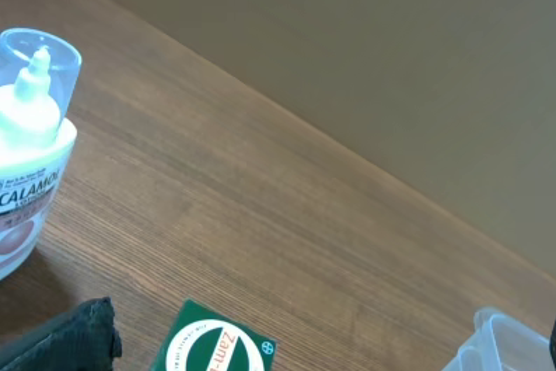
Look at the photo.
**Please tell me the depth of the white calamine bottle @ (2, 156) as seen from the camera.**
7.3 inches

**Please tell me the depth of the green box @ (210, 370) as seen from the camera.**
9.2 inches

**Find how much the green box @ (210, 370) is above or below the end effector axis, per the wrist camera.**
Down by 5.1 inches

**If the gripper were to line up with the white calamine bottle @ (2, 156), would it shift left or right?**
Left

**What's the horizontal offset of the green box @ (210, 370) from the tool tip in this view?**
Left by 2.6 inches

